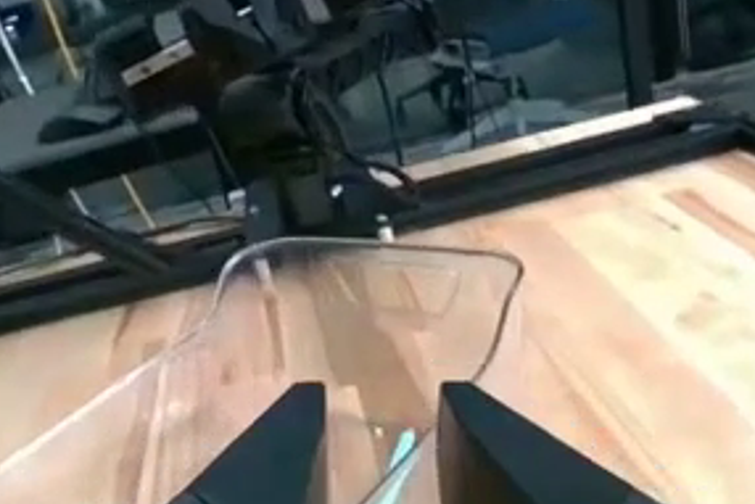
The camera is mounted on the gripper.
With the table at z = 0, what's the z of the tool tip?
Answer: About 211 millimeters
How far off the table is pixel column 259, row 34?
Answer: About 202 millimeters
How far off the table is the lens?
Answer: About 273 millimeters
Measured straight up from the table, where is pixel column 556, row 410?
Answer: About 0 millimeters
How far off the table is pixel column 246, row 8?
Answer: About 217 millimeters
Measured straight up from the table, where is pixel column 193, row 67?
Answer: About 189 millimeters
